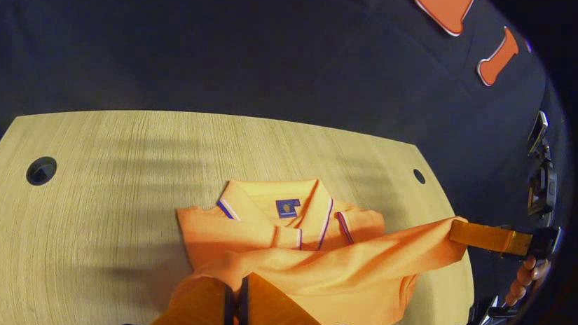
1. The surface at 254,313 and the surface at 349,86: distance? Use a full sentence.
The real-world distance between the surface at 254,313 and the surface at 349,86 is approximately 418 mm.
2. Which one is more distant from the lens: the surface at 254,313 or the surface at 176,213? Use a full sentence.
Comparing the surface at 254,313 with the surface at 176,213, the object at greater depth is the surface at 176,213.
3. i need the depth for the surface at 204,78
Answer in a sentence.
The distance between the camera and the surface at 204,78 comes out to 320 mm.
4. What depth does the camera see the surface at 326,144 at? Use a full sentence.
The distance between the lens and the surface at 326,144 is 477 mm.
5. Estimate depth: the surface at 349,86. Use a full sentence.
From where the picture was taken, the surface at 349,86 is about 396 mm away.
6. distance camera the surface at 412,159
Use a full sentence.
From the viewpoint of this photo, the surface at 412,159 is 654 mm away.
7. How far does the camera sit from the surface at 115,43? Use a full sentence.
The distance between the lens and the surface at 115,43 is 203 mm.
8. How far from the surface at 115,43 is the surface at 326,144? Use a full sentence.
In the real scene, the surface at 326,144 and the surface at 115,43 are separated by 441 mm, point to point.
